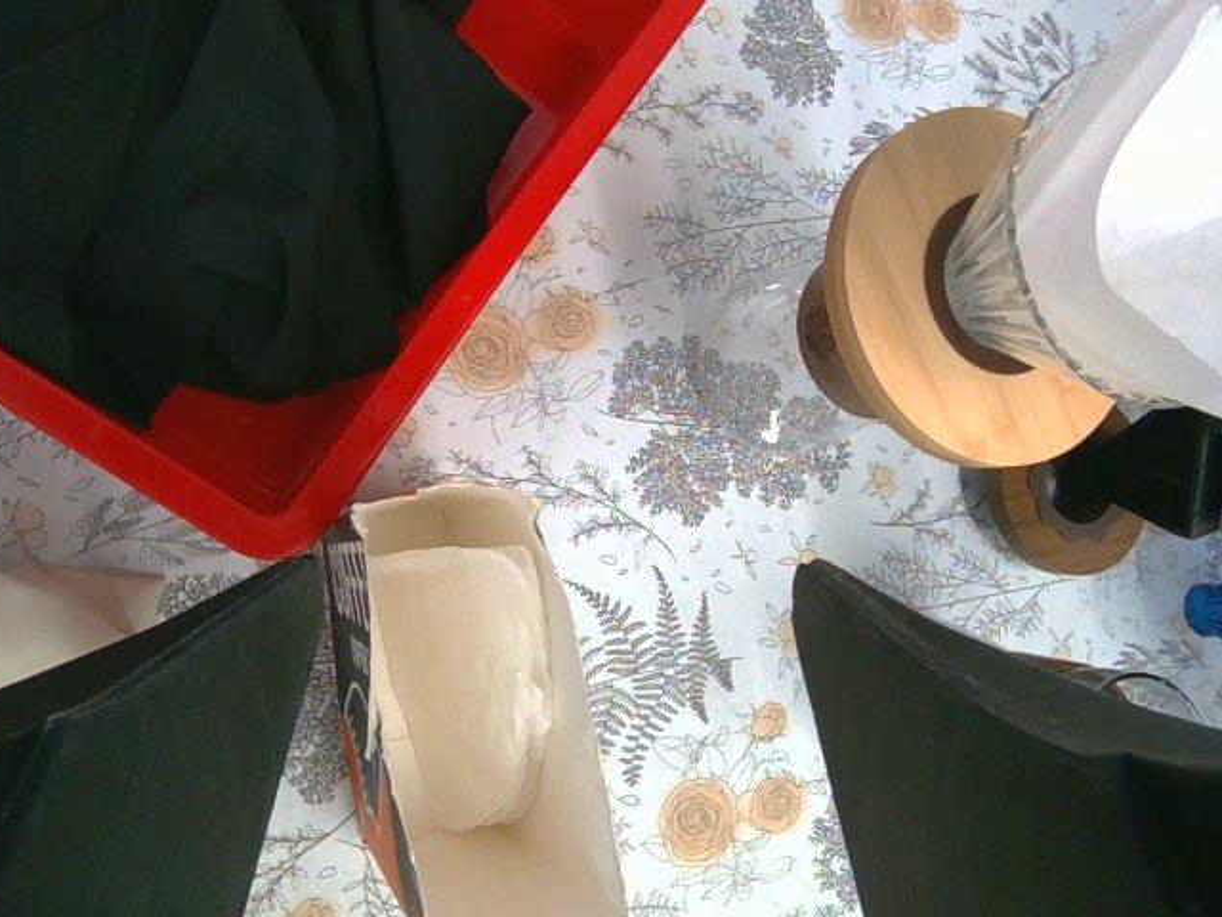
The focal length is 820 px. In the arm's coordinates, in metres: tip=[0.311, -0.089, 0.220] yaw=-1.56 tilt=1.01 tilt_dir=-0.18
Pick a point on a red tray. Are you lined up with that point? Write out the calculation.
Red tray: at (249, 467)
Spot straight below the gripper: (476, 565)
Gap right in the picture: about -0.069 m
Gap up in the picture: about 0.037 m
Picture right, in the arm's axes = (cos(yaw), sin(yaw)) = (cos(-1.56), sin(-1.56)) = (0.011, -1.000)
Picture up, in the arm's axes = (-sin(yaw), cos(yaw)) = (1.000, 0.011)
Move = gap right * picture right + gap up * picture up = -0.069 * (0.011, -1.000) + 0.037 * (1.000, 0.011) = (0.036, 0.069) m
New position = tip + move = (0.311, -0.089) + (0.036, 0.069) = (0.347, -0.020) m
Length of the move = sqrt(0.036^2 + 0.069^2) = 0.078 m
Lined up (within 0.02 m)? 0.078 >= 0.02, so no
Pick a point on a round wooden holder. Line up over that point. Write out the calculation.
Round wooden holder: at (991, 411)
Spot straight below the gripper: (476, 565)
Gap right in the picture: about 0.164 m
Gap up in the picture: about 0.049 m
Picture right, in the arm's axes = (cos(yaw), sin(yaw)) = (cos(-1.56), sin(-1.56)) = (0.011, -1.000)
Picture up, in the arm's axes = (-sin(yaw), cos(yaw)) = (1.000, 0.011)
Move = gap right * picture right + gap up * picture up = 0.164 * (0.011, -1.000) + 0.049 * (1.000, 0.011) = (0.051, -0.163) m
New position = tip + move = (0.311, -0.089) + (0.051, -0.163) = (0.362, -0.252) m
Length of the move = sqrt(0.051^2 + (-0.163)^2) = 0.171 m
Lined up before moving (within 0.02 m)? 0.171 >= 0.02, so no
